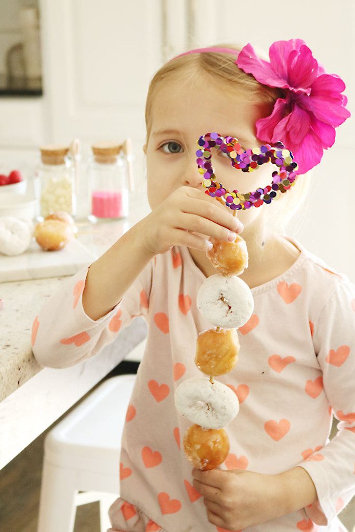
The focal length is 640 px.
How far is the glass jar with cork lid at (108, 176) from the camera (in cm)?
152.4
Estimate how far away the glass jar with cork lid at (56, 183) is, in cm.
148.6
